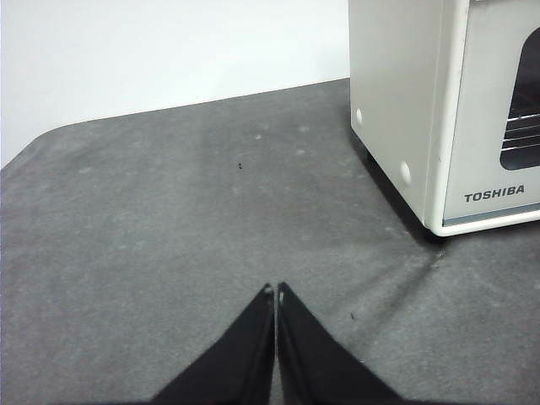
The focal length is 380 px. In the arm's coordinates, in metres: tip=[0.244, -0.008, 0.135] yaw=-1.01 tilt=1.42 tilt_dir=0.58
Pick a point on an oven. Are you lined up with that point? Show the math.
Oven: at (439, 126)
Where the gripper would land if lowered straight down: below the image
Offset right in the image ≈ 0.099 m
Offset up in the image ≈ 0.133 m
Image right, in the arm's axes = (cos(yaw), sin(yaw)) = (cos(-1.01), sin(-1.01)) = (0.532, -0.847)
Image up, in the arm's axes = (-sin(yaw), cos(yaw)) = (0.847, 0.532)
Move = offset right × image right + offset up × image up = 0.099 × (0.532, -0.847) + 0.133 × (0.847, 0.532) = (0.165, -0.013) m
New position = tip + move = (0.244, -0.008) + (0.165, -0.013) = (0.409, -0.021) m
Length of the move = √(0.165² + (-0.013)²) = 0.166 m
Lined up (within 0.02 m)? 0.166 ≥ 0.02, so no
